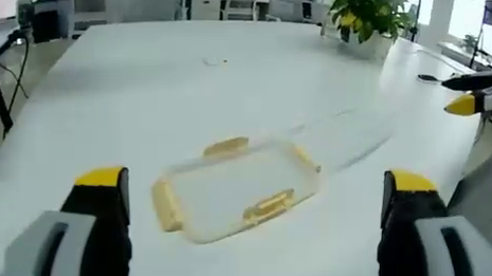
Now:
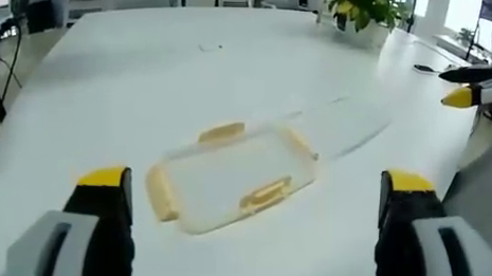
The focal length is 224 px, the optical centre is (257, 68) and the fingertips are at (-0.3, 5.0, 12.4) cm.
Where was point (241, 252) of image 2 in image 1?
[244, 261]
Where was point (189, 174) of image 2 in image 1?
[194, 187]
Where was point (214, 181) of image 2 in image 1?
[218, 193]
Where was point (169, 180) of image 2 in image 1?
[174, 192]
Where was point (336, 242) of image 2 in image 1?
[338, 251]
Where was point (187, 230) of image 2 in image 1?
[192, 239]
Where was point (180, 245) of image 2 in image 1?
[184, 253]
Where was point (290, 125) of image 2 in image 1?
[293, 139]
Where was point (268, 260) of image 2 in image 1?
[270, 269]
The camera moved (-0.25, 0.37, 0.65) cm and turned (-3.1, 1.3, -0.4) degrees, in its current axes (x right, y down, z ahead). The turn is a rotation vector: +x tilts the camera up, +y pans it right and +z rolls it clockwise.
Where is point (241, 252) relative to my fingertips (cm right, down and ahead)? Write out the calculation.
Same point in image 1: (244, 261)
Lens distortion: too large to triangulate
Depth ≈ 14.8 cm
Right of the camera ≈ -1.4 cm
Down from the camera ≈ 16.2 cm
Offset = (right, down, depth) − fingertips = (-1.4, 16.2, 14.8) − (-0.3, 5.0, 12.4) = (-1.1, 11.2, 2.4) cm
Would closing now pinch that exact spot? no
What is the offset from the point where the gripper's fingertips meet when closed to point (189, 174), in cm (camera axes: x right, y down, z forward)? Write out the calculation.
Same point in image 1: (194, 187)
Lens distortion: too large to triangulate
Depth ≈ 22.3 cm
Right of the camera ≈ -7.5 cm
Down from the camera ≈ 11.9 cm
Offset = (right, down, depth) − fingertips = (-7.5, 11.9, 22.3) − (-0.3, 5.0, 12.4) = (-7.2, 6.9, 9.9) cm
Would closing now pinch that exact spot? no
